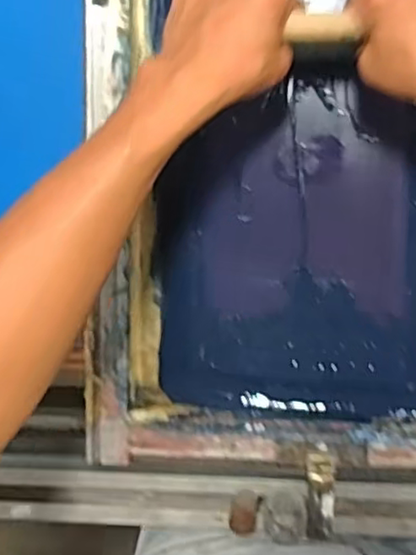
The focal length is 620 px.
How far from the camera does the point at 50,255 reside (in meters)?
0.36

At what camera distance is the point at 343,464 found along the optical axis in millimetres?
585

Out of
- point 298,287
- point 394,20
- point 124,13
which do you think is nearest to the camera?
point 394,20

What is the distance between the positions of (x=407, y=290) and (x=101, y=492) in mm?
340

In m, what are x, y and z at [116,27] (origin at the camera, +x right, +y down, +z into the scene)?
(-0.081, -0.217, 0.527)

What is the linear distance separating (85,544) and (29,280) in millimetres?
1282

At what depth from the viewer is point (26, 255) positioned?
0.36m

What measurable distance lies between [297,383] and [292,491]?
0.09 metres

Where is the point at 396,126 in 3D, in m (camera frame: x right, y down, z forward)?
(0.169, -0.135, 0.531)

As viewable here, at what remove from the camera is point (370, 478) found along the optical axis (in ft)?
1.93

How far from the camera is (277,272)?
584 millimetres

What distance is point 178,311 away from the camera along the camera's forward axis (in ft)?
1.98

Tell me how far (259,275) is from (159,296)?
9.7 cm

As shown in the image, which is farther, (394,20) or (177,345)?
(177,345)

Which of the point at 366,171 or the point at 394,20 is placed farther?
the point at 366,171

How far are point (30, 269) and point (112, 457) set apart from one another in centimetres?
31.5

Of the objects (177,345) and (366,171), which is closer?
(366,171)

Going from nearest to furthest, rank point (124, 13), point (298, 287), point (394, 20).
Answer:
point (394, 20) < point (124, 13) < point (298, 287)

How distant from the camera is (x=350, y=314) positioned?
586 mm

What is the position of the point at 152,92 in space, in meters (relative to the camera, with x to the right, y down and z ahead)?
(-0.034, -0.114, 0.377)

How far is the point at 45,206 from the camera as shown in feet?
1.19

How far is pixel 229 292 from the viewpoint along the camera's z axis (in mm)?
593

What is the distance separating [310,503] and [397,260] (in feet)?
0.76
